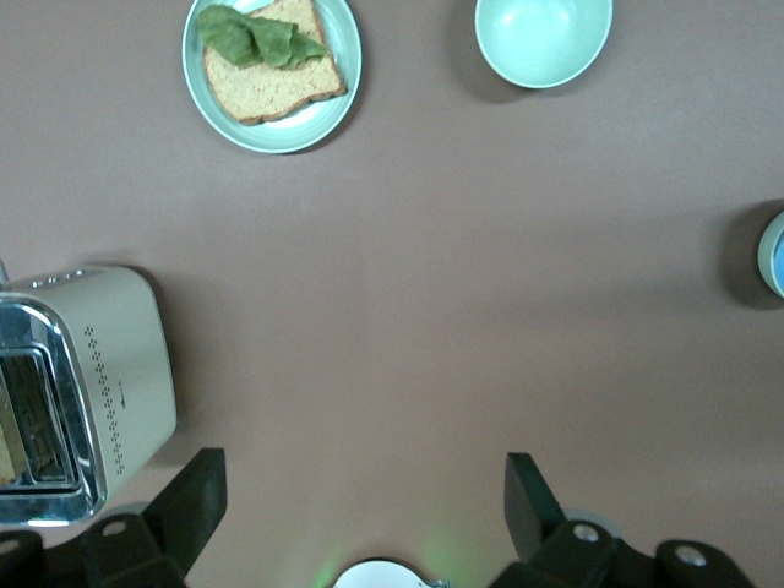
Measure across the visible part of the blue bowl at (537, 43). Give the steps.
True span ≈ 12.5 cm
Edges: (479, 44), (603, 44)
Span in pixels = 603 − 479 = 124 px
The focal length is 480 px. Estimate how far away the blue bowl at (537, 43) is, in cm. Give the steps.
Depth = focal length × true span ÷ span in pixels = 480 × 12.5 ÷ 124 = 48.4 cm
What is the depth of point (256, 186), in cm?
57.7
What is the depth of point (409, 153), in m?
0.56
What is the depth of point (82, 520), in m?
0.51
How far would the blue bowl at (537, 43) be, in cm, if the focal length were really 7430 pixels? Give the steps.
Depth = focal length × true span ÷ span in pixels = 7430 × 12.5 ÷ 124 = 749.0 cm
